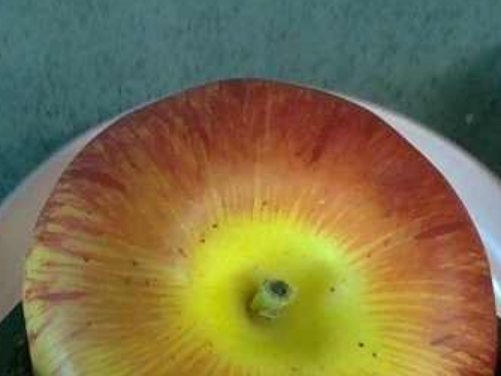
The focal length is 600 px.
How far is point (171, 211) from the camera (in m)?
0.08
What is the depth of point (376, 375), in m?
0.07
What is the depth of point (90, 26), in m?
0.26
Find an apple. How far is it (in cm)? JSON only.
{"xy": [259, 289], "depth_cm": 7.7}
